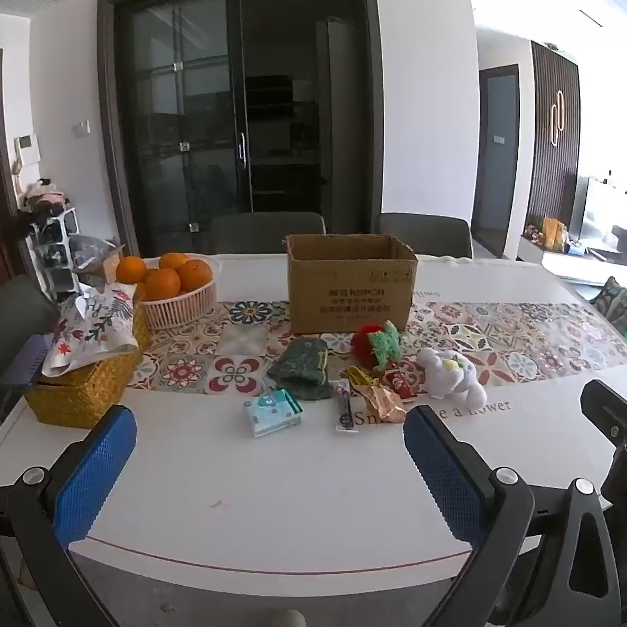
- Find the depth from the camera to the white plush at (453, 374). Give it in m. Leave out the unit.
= 0.411
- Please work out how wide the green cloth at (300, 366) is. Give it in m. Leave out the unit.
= 0.099
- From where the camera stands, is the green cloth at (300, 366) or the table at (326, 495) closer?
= table
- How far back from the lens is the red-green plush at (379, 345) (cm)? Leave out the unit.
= 49.2
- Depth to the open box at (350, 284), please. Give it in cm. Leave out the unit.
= 55.7
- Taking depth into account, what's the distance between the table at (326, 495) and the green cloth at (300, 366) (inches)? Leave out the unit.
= 8.0
